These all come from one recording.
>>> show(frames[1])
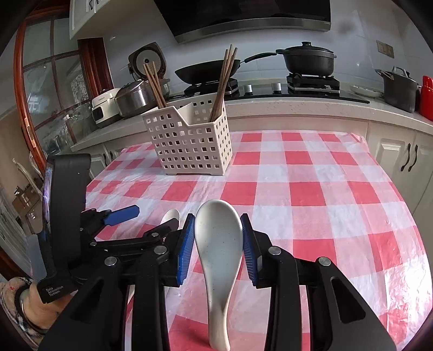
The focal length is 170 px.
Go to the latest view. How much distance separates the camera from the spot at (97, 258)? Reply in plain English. About 0.087 meters from the camera.
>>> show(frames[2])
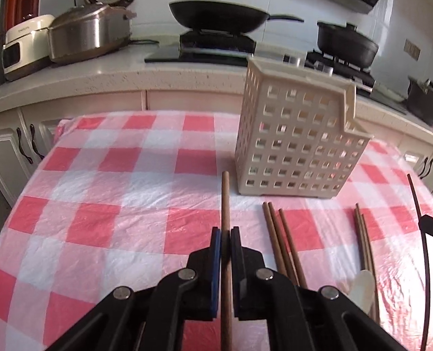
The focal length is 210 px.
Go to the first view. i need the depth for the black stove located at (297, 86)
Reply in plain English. It's about 0.533 meters away.
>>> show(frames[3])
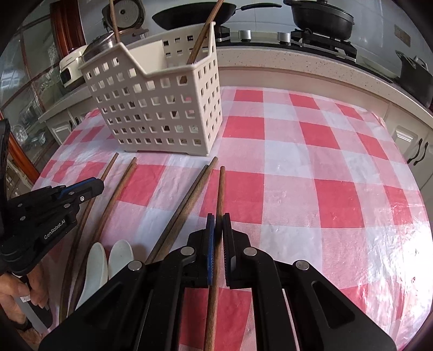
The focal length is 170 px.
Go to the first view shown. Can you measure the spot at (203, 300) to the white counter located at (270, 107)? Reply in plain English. approx 0.454 meters
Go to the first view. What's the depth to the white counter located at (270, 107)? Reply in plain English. The white counter located at (270, 107) sits about 0.415 meters away.
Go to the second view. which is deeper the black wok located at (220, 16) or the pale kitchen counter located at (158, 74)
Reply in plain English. Farther: the black wok
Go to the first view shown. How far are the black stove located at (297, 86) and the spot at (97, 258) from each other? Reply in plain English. Approximately 0.735 meters.
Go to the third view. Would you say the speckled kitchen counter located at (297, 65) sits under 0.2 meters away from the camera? no
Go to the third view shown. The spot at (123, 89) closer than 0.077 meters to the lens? no
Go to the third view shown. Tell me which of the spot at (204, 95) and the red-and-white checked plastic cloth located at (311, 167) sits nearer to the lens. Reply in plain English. The spot at (204, 95) is nearer.
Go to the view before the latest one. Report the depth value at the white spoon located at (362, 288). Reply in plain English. About 0.142 meters from the camera.
